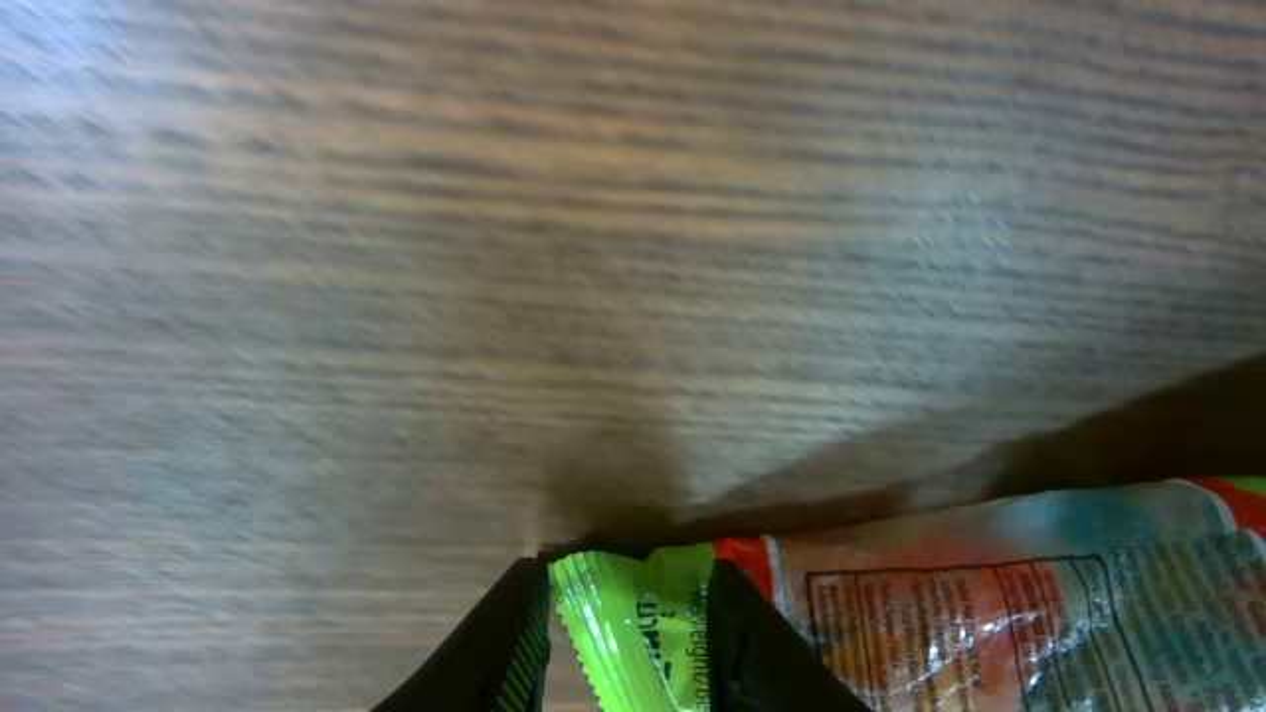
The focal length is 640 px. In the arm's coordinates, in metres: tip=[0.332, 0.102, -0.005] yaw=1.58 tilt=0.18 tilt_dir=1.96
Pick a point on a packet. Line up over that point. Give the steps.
Packet: at (1057, 600)
Spot straight below the gripper: (625, 589)
Error right in the picture ≈ 0.062 m
Error up in the picture ≈ -0.002 m
Picture right, in the arm's axes = (cos(yaw), sin(yaw)) = (cos(1.58), sin(1.58)) = (-0.009, 1.000)
Picture up, in the arm's axes = (-sin(yaw), cos(yaw)) = (-1.000, -0.009)
Move = error right * picture right + error up * picture up = 0.062 * (-0.009, 1.000) + (-0.002) * (-1.000, -0.009) = (0.001, 0.062) m
New position = tip + move = (0.332, 0.102) + (0.001, 0.062) = (0.333, 0.164) m
Length of the move = sqrt(0.001^2 + 0.062^2) = 0.062 m
Lined up before moving (within 0.02 m)? 0.062 >= 0.02, so no
